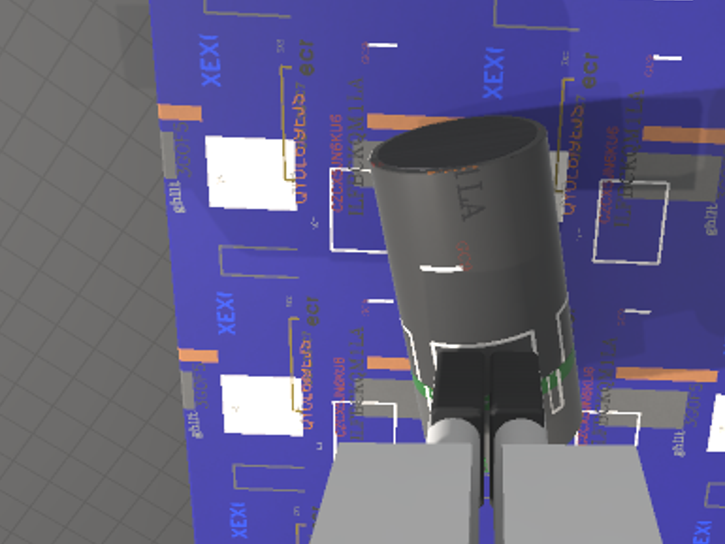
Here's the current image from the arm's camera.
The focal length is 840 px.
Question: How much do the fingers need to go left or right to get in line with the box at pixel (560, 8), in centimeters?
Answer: Right 1.4 cm.

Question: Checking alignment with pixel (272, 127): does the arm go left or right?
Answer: Left.

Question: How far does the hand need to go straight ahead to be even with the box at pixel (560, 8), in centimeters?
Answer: 3.3 cm.

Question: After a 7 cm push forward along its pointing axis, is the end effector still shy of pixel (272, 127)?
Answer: No.

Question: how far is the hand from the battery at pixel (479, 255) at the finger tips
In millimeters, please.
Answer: 27 mm.

